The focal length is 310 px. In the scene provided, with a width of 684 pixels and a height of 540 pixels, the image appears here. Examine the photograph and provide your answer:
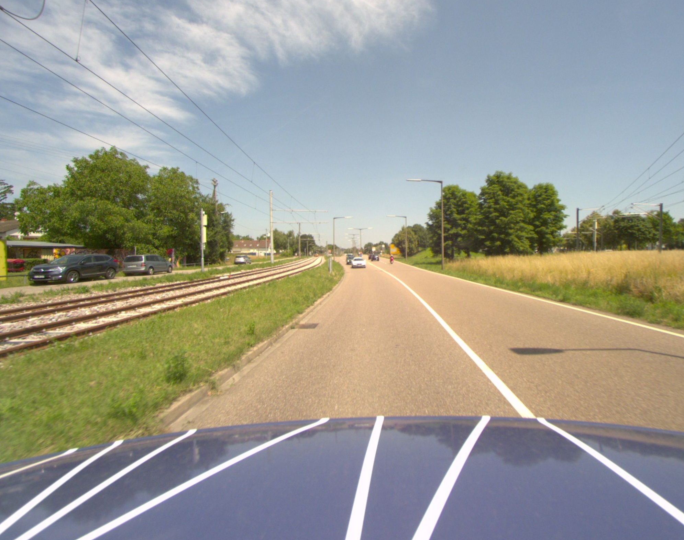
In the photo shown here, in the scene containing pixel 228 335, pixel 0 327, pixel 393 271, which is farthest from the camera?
pixel 393 271

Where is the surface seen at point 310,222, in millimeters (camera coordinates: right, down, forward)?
(-3894, -6637, 43914)

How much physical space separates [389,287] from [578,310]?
10.1 metres

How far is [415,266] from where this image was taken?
43.2 meters

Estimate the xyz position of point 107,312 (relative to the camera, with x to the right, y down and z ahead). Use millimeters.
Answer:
(-6867, 1236, 10407)

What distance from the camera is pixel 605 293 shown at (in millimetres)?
8987

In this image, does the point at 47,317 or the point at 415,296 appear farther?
the point at 415,296

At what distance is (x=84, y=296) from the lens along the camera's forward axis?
13.5 meters

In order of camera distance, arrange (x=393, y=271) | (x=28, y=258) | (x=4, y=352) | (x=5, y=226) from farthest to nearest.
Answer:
(x=5, y=226)
(x=28, y=258)
(x=393, y=271)
(x=4, y=352)

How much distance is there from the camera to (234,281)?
20.4m

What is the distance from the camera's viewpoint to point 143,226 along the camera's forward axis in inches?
1450

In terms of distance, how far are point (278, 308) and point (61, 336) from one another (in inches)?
181

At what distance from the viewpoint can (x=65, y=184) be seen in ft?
119

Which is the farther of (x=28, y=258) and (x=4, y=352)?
(x=28, y=258)

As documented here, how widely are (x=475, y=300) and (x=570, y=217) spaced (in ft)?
109

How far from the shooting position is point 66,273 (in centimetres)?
1947

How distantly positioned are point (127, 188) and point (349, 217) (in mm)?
33255

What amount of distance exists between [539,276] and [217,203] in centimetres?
4091

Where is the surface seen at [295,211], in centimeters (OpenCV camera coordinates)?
(-603, -814, 4392)

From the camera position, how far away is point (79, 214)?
3318cm

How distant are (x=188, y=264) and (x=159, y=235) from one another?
6420mm

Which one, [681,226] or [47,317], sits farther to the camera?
[681,226]

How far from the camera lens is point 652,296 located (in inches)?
282
